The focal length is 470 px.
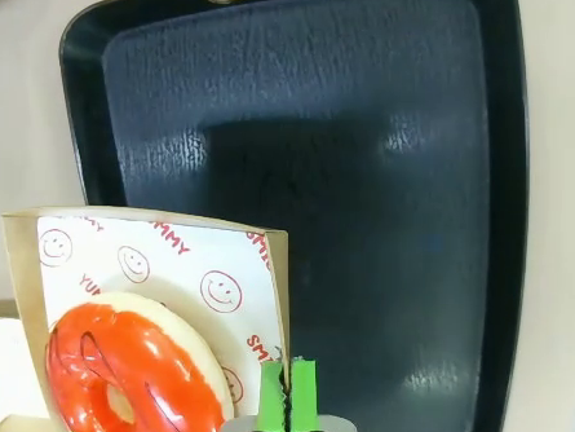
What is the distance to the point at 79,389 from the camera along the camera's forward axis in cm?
17.4

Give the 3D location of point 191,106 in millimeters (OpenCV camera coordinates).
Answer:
(-62, -72, 298)

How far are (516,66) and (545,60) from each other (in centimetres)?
4.1

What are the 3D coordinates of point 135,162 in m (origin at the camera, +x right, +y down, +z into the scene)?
(-0.106, -0.039, 0.314)

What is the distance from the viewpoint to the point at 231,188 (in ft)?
1.020

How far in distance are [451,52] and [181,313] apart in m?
0.223

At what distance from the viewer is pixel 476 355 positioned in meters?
0.326

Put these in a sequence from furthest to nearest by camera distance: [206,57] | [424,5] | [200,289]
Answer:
[206,57]
[424,5]
[200,289]

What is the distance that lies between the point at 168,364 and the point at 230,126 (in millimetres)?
181

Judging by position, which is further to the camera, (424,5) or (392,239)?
(392,239)

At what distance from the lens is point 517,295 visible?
285 mm

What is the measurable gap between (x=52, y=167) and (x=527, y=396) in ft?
1.394

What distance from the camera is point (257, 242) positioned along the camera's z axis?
15.3cm

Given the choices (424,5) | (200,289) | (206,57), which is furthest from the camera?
(206,57)

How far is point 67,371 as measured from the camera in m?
0.173

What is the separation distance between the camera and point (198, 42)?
287 millimetres

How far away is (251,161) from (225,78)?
0.186 feet

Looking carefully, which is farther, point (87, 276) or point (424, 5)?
point (424, 5)

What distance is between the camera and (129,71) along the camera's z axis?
297 mm

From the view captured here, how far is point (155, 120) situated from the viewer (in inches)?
11.96

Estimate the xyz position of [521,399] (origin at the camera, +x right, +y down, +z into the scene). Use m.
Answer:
(0.197, 0.148, 0.336)

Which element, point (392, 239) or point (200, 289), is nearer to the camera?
point (200, 289)

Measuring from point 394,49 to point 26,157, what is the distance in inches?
11.06
